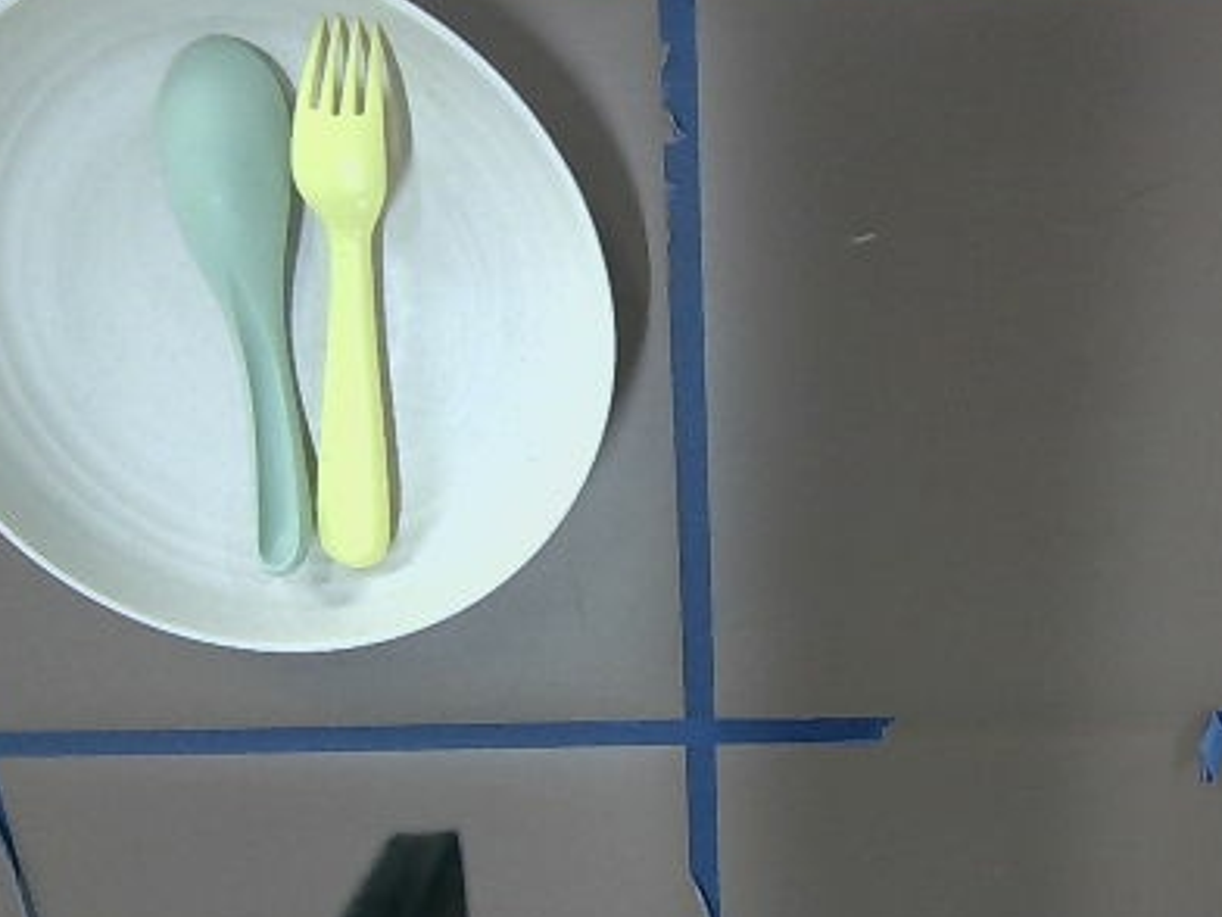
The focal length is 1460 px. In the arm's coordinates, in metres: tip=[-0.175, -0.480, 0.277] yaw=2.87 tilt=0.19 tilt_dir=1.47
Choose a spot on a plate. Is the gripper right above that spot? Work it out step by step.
Plate: pixel (60, 347)
Spot straight below the gripper: (821, 264)
Offset right in the picture ≈ -0.219 m
Offset up in the picture ≈ -0.017 m
Picture right, in the arm's axes = (cos(yaw), sin(yaw)) = (cos(2.87), sin(2.87)) = (-0.963, 0.268)
Picture up, in the arm's axes = (-sin(yaw), cos(yaw)) = (-0.268, -0.963)
Move = offset right * picture right + offset up * picture up = -0.219 * (-0.963, 0.268) + (-0.017) * (-0.268, -0.963) = (0.215, -0.042) m
Target = tip + move = (-0.175, -0.480) + (0.215, -0.042) = (0.040, -0.522) m
Length of the move = sqrt(0.215^2 + (-0.042)^2) = 0.219 m
Lined up (within 0.02 m)? 0.219 >= 0.02, so no
